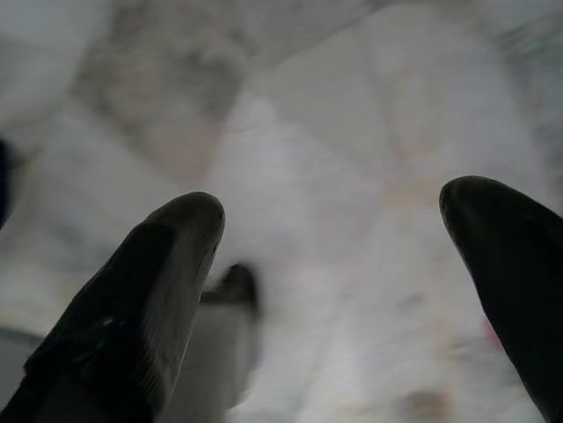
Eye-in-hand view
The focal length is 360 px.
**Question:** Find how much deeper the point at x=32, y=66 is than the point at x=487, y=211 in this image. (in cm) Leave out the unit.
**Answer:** 71.8

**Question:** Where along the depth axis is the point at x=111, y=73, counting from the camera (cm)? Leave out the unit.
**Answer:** 77.2

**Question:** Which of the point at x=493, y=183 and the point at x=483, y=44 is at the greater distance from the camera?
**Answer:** point at x=483, y=44

